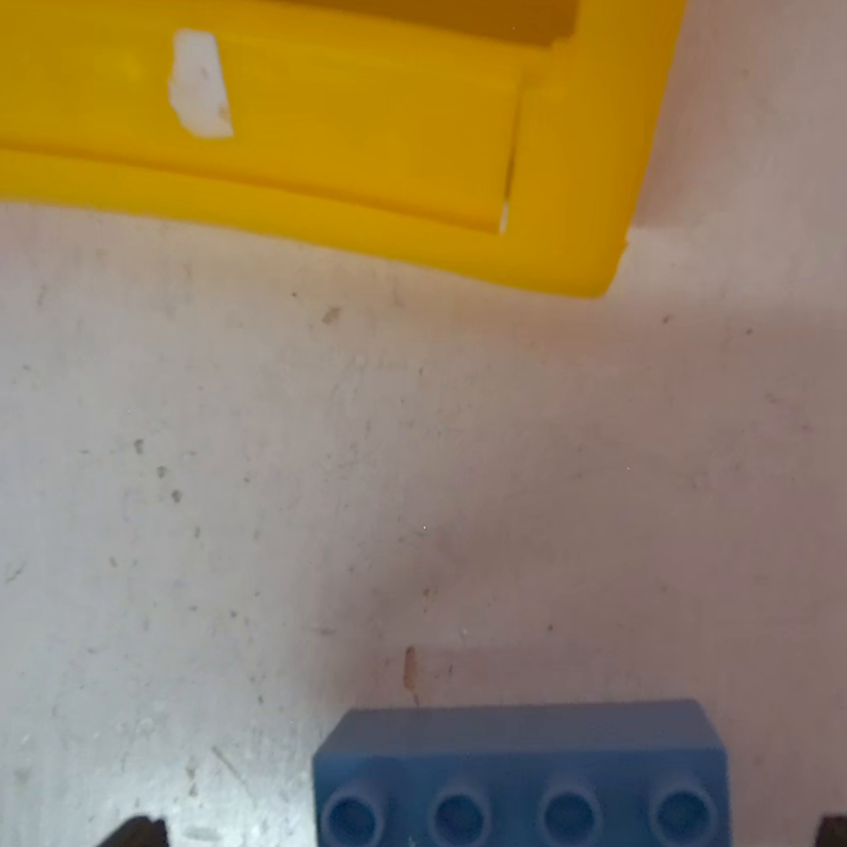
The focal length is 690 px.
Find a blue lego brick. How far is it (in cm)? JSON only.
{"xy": [523, 835], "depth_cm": 10.5}
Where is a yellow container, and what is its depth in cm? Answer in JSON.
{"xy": [352, 49], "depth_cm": 7.8}
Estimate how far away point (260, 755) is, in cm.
12.9
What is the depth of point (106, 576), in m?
0.131
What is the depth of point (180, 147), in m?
0.090
